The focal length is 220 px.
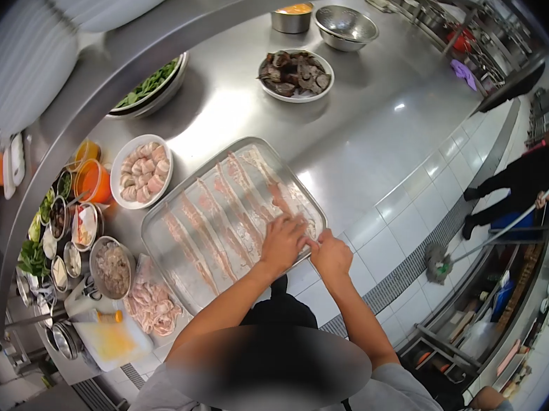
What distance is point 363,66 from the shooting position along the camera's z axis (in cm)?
64.0

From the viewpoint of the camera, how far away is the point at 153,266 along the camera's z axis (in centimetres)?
52.4

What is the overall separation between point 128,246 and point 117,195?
0.16m

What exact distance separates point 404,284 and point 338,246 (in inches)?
51.77

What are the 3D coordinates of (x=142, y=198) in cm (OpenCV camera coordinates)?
(-37.4, -2.5, 53.2)

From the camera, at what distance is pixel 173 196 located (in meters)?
0.56

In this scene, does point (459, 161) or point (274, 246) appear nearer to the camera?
point (274, 246)

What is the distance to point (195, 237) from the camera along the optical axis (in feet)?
1.81

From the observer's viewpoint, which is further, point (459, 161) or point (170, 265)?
point (459, 161)

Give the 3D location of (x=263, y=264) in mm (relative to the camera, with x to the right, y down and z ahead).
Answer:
(-23, 130, 461)

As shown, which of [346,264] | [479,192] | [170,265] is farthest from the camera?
[479,192]

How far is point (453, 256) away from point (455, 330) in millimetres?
594

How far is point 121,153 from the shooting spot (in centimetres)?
54.4

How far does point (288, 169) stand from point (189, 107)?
1.297 feet

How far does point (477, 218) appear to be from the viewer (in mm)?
1159

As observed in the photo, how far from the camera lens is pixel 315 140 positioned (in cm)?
60.9

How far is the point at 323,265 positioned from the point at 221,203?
1.009 ft

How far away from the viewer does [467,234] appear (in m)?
1.20

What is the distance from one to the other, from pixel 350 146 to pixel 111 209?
31.45 inches

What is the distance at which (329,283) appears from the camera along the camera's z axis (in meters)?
0.44

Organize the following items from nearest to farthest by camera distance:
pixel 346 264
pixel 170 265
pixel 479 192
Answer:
1. pixel 346 264
2. pixel 170 265
3. pixel 479 192

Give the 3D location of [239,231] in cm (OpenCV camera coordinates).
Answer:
(-9.2, 6.8, 56.0)
